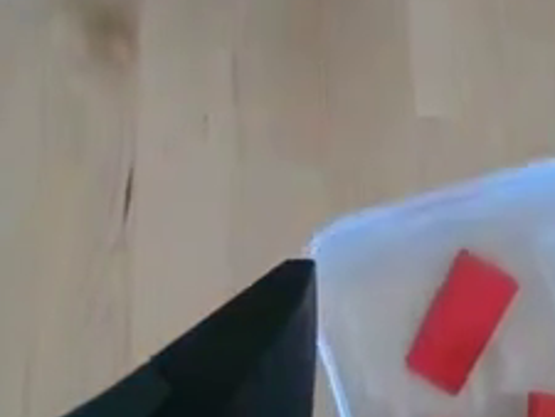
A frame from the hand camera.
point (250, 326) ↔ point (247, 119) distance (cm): 33
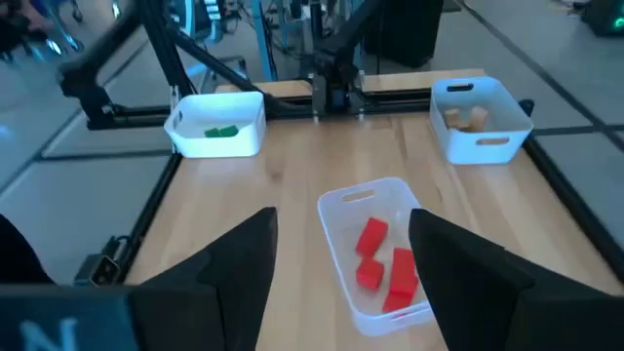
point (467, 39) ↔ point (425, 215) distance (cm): 359
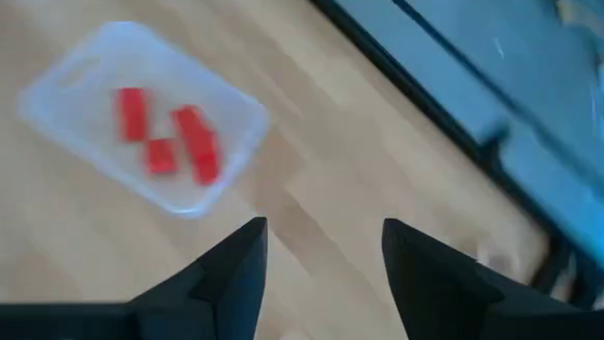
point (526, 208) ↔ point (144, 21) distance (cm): 60
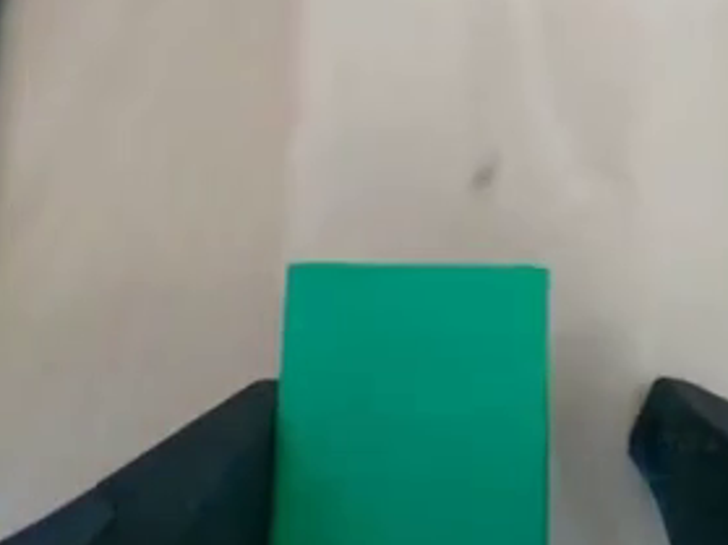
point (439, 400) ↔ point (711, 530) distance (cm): 3
